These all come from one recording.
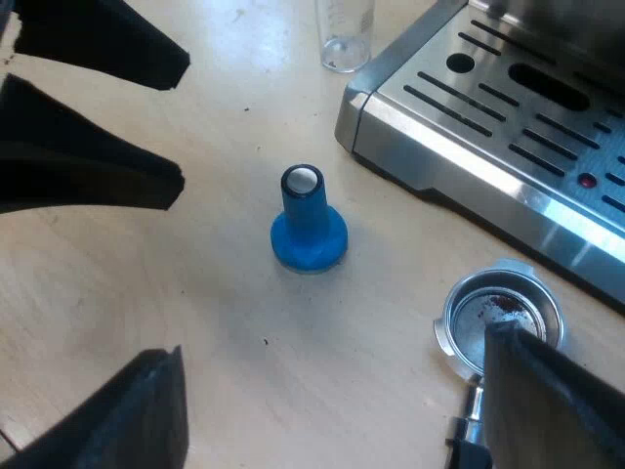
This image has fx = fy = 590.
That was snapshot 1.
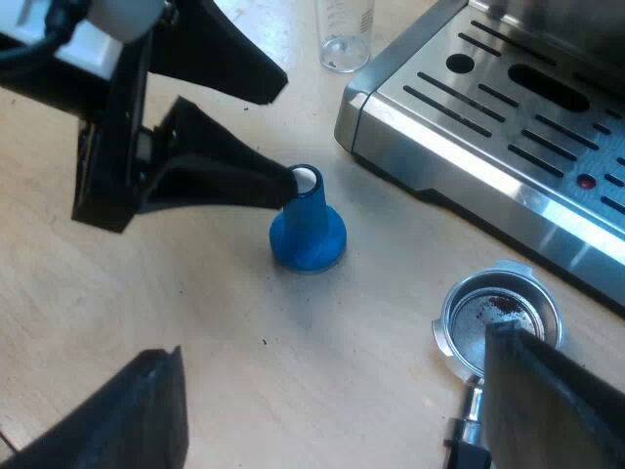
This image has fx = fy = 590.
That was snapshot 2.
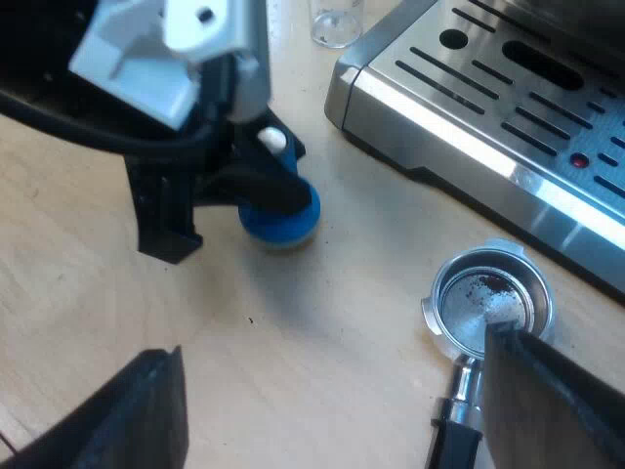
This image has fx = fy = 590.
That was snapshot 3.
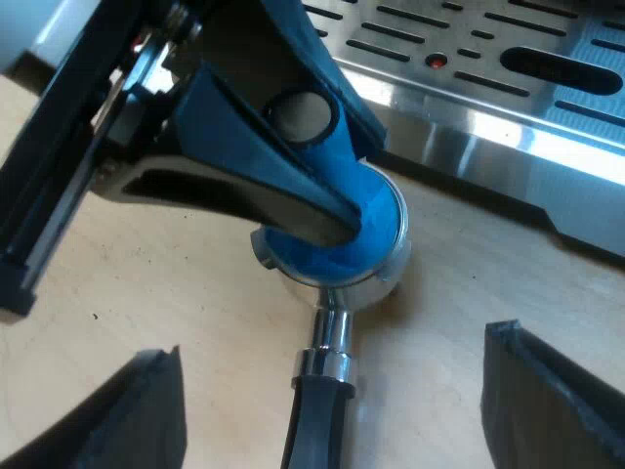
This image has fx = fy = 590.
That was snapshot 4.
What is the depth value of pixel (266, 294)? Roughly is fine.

It's about 30 cm away.

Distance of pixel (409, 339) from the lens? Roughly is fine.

Roughly 27 cm from the viewpoint.

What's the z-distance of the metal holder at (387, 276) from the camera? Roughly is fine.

23 cm or so.

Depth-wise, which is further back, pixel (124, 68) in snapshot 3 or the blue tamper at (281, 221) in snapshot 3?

I'd go with the blue tamper at (281, 221) in snapshot 3.

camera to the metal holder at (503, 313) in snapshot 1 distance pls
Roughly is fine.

The camera is 32 cm from the metal holder at (503, 313) in snapshot 1.

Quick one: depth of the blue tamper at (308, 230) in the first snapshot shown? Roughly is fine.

36 cm, roughly.

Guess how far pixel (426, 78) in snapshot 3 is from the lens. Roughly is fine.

Somewhere near 37 cm.

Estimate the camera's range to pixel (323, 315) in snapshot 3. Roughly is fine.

The depth is 36 cm.

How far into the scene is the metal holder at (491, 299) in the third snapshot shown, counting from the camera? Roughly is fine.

31 cm, roughly.

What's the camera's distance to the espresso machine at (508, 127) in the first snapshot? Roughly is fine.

37 cm, roughly.

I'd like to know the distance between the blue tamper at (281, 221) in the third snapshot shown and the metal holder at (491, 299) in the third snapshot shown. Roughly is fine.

Best guess: 13 cm.

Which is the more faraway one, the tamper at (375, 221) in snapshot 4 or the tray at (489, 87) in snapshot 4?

The more distant is the tray.

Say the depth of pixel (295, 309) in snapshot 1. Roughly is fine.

Maybe 37 cm.

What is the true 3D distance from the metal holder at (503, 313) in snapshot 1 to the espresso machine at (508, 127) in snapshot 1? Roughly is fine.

Estimated: 12 cm.

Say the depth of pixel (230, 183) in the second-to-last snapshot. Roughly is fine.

Looks like 30 cm.

